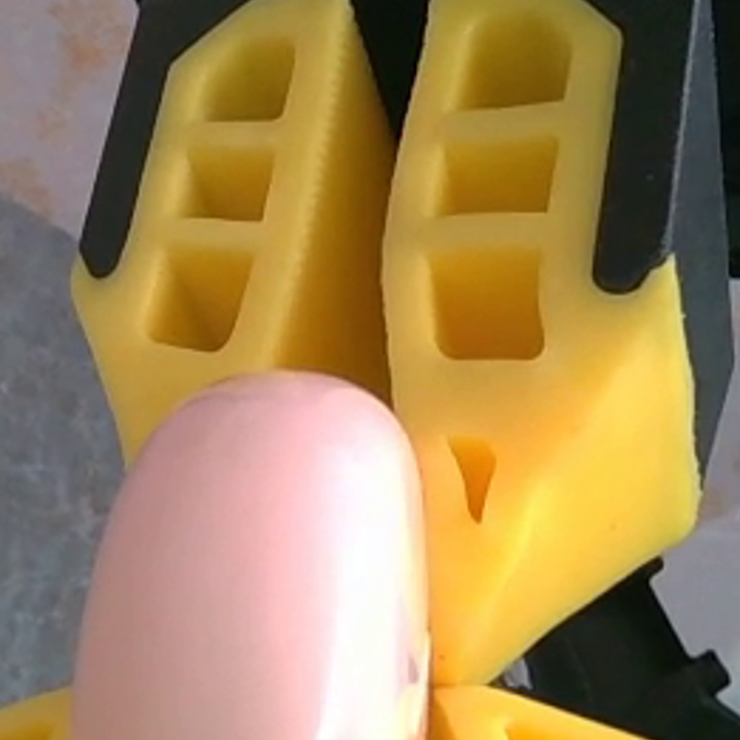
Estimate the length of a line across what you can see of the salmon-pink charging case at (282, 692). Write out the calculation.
Real size ≈ 2.1 cm
Edge pixels: (76, 678), (424, 703)
Size in the image = √((424 − 76)² + (703 − 678)²) = 349 px
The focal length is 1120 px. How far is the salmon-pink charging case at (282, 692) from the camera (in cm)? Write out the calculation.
Depth = focal length × real size / size in the image = 1120 × 2.1 / 349 = 6.7 cm
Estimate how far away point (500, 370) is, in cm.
9.2
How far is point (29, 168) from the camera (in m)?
0.72
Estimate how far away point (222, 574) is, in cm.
6.3
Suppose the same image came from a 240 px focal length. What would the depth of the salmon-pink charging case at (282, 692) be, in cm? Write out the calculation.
Depth = focal length × real size / size in the image = 240 × 2.1 / 349 = 1.4 cm
